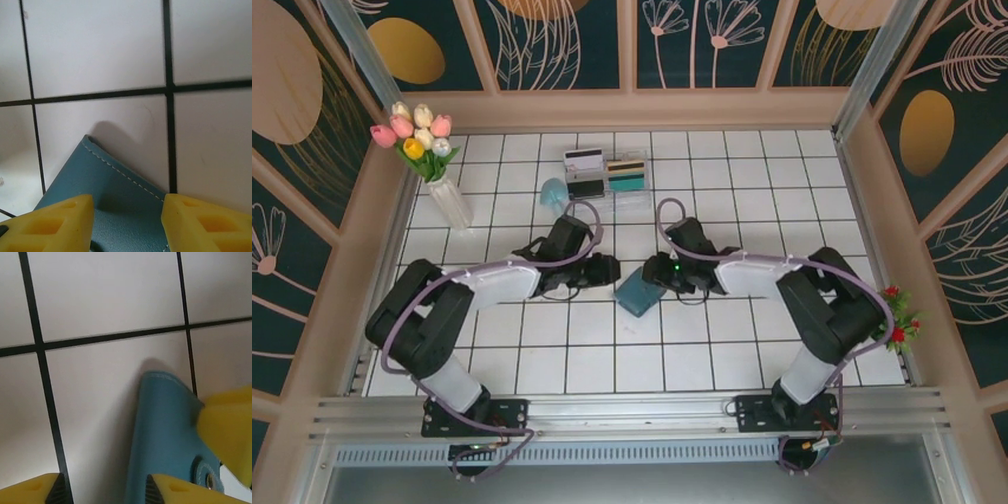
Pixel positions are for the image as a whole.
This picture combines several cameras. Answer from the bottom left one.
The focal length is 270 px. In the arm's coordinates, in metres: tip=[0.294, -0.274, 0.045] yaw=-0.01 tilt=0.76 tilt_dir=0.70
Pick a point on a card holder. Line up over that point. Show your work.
Card holder: pixel (169, 441)
Spot straight below the gripper: (57, 462)
Error right in the image ≈ 0.055 m
Error up in the image ≈ 0.007 m
Image right, in the arm's axes = (cos(yaw), sin(yaw)) = (cos(-0.01), sin(-0.01)) = (1.000, -0.010)
Image up, in the arm's axes = (-sin(yaw), cos(yaw)) = (0.010, 1.000)
Move = error right · image right + error up · image up = 0.055 · (1.000, -0.010) + 0.007 · (0.010, 1.000) = (0.055, 0.006) m
Goal = tip + move = (0.294, -0.274) + (0.055, 0.006) = (0.349, -0.268) m
Length of the move = √(0.055² + 0.006²) = 0.055 m
Lined up before moving (within 0.02 m)? 0.055 ≥ 0.02, so no
